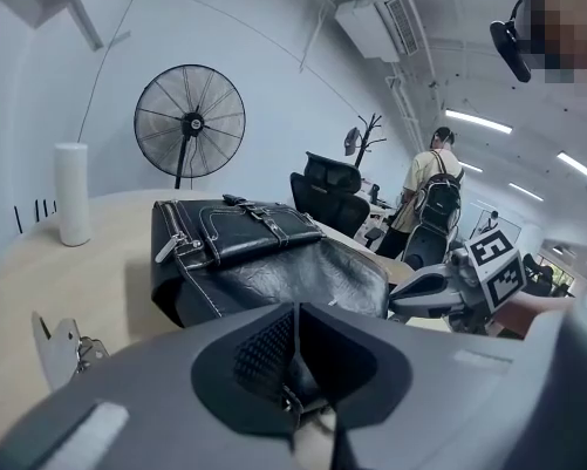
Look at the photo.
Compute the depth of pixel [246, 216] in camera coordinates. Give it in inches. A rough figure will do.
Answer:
Approx. 9 in.
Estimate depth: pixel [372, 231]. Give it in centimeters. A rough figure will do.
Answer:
Approx. 128 cm.
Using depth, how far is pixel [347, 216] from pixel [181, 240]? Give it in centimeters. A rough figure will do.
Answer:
Approx. 85 cm.
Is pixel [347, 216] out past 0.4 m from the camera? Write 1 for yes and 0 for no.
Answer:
1
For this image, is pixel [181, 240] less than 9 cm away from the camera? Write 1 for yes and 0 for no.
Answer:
0
